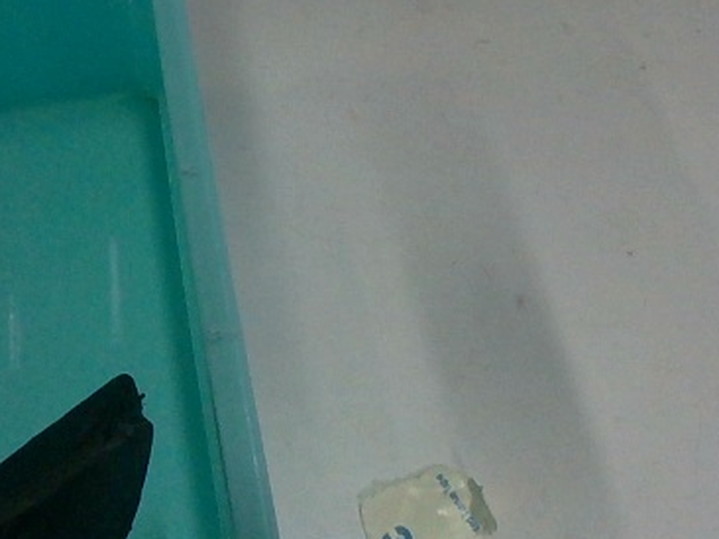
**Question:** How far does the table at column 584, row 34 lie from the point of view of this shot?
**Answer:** about 23.7 cm

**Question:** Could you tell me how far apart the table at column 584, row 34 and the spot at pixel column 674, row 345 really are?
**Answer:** about 10.1 cm

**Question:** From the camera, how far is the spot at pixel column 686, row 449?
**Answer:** about 18.3 cm

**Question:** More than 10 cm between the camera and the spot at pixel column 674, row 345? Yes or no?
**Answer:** yes

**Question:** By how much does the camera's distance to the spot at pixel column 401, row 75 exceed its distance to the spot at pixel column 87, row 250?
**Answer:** about 3.4 cm

